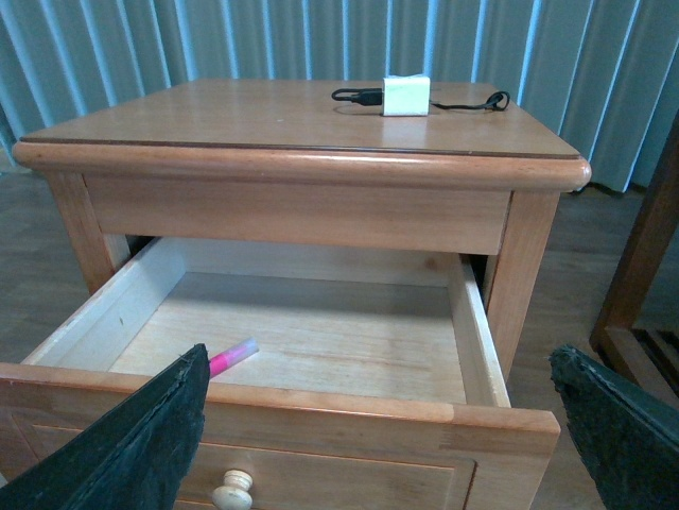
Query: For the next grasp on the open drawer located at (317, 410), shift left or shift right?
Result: left
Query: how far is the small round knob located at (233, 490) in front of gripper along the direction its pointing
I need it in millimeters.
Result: 80 mm
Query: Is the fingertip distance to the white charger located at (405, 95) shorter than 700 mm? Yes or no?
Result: yes
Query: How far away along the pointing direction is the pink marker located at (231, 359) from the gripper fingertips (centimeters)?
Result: 23.0 cm
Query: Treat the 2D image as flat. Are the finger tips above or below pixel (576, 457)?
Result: above
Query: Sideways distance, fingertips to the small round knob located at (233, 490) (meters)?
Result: left by 0.075 m
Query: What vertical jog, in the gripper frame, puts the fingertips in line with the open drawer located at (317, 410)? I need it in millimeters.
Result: down by 122 mm
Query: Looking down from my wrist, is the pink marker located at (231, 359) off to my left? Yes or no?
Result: yes
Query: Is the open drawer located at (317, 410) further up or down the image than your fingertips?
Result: down
